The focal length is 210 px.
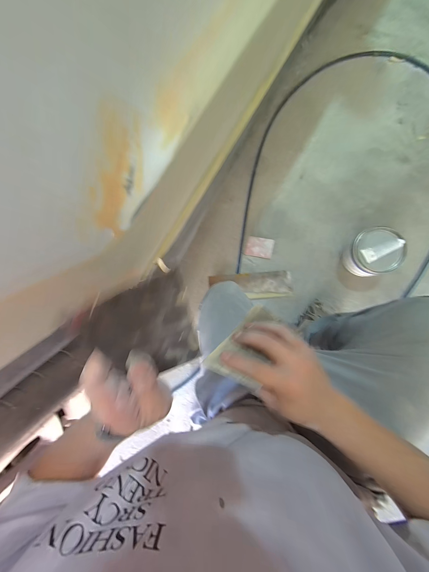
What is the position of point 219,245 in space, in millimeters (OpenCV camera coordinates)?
(19, -162, 824)

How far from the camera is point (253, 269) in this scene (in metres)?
0.797

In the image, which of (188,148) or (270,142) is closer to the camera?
(188,148)

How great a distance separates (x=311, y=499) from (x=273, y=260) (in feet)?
2.246

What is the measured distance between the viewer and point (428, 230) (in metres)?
0.714

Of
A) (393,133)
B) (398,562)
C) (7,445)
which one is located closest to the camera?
(398,562)

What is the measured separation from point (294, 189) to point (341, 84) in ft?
1.381

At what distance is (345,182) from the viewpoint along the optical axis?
2.511 ft

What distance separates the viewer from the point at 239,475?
0.244m

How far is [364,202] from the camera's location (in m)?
0.743

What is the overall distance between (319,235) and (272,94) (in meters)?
0.594

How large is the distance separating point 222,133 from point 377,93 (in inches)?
34.27

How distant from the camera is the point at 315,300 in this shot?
27.99 inches

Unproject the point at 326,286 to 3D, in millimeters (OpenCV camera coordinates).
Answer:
(406, 2, 750)

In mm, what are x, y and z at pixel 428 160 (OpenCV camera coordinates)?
(765, -448, 739)

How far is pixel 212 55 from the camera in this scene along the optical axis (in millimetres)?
202

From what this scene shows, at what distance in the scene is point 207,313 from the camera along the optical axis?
1.942 ft

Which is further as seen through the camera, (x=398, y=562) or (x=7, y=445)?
(x=7, y=445)

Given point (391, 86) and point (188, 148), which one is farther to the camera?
point (391, 86)

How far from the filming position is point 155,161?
0.204 m

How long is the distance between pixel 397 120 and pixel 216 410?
111.0 cm

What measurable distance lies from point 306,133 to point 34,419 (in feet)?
3.666

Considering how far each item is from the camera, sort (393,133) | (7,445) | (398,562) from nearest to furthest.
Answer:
(398,562), (7,445), (393,133)
